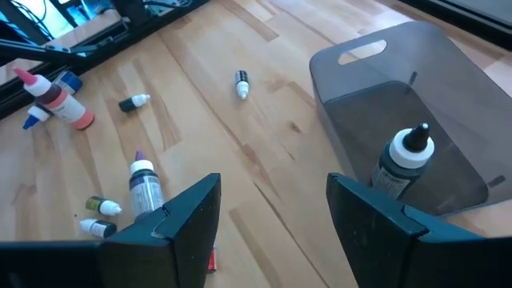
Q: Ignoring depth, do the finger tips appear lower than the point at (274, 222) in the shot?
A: No.
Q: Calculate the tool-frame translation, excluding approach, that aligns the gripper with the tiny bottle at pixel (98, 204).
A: Translate 205 mm to the left and 128 mm down.
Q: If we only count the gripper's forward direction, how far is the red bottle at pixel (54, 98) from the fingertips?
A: Estimated 268 mm.
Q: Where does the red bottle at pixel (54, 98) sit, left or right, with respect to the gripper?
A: Left, as far as I can tell.
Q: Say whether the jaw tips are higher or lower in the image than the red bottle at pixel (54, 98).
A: The jaw tips are lower in the image.
